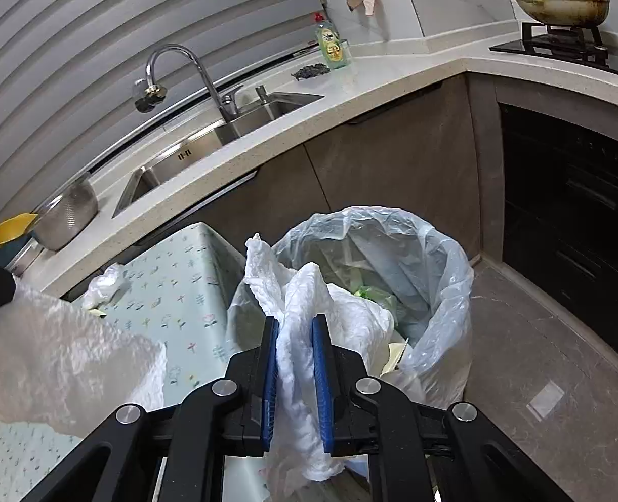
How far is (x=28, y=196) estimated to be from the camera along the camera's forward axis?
860mm

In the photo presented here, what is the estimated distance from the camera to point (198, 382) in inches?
10.94

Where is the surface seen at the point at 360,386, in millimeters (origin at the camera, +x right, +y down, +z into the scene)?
(14, 37, 80)

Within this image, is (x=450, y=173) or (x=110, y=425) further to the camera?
(x=450, y=173)

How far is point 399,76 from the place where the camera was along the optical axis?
628 millimetres

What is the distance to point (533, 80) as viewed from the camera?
483mm

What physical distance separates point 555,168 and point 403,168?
0.413 m

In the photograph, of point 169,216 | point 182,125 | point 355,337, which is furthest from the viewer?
point 182,125

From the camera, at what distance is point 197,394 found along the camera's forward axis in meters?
0.072

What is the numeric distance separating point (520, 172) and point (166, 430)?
940 millimetres

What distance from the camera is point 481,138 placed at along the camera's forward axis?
78.0 cm

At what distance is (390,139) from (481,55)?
36.4cm

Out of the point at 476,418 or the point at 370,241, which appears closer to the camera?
the point at 476,418

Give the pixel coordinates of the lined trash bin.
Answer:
[436,274]

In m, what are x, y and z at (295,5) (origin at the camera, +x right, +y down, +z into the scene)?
(-0.040, -0.956, 0.949)

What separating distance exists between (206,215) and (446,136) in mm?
643

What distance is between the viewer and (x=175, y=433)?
0.059 meters

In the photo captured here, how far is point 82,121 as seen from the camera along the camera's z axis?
0.851m
